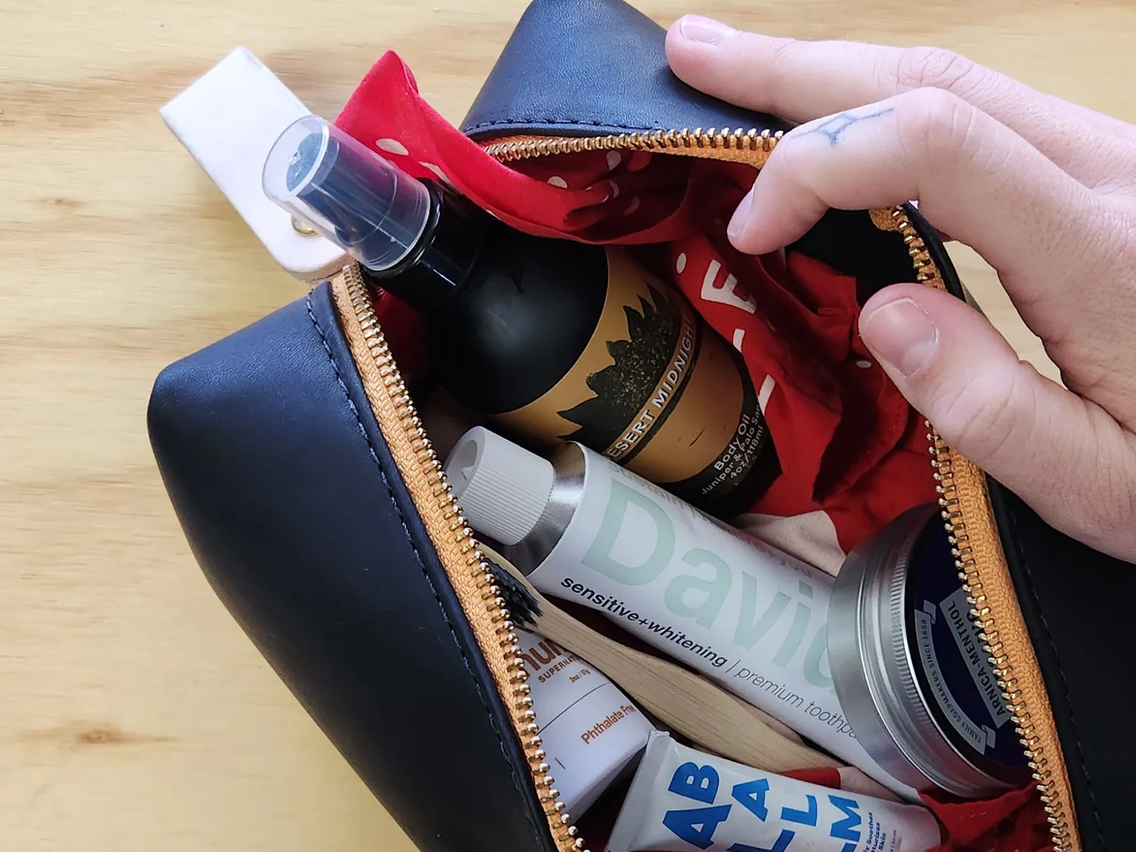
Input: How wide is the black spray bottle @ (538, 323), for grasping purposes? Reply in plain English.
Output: About 4.1 centimeters across.
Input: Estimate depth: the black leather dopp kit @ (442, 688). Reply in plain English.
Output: The depth is 34.6 centimeters.
